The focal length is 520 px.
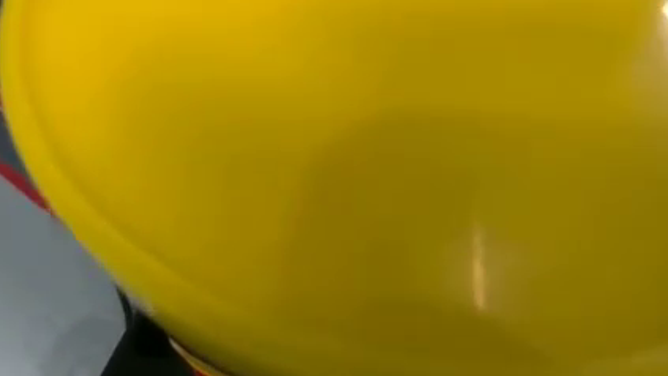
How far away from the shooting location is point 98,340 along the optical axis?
44.60 inches

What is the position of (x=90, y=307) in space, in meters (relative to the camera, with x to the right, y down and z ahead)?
(-0.572, 0.282, 1.163)

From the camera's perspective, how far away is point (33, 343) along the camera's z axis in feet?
3.684

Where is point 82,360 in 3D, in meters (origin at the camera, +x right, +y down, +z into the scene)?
(-0.570, 0.395, 1.111)

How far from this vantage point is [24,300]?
3.813ft

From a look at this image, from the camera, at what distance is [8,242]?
1.221 m

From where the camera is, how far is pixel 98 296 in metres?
1.174

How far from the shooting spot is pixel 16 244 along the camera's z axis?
1219 millimetres

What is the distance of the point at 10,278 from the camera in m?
1.184

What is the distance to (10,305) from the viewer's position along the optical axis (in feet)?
3.794

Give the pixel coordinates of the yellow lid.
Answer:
(387, 158)
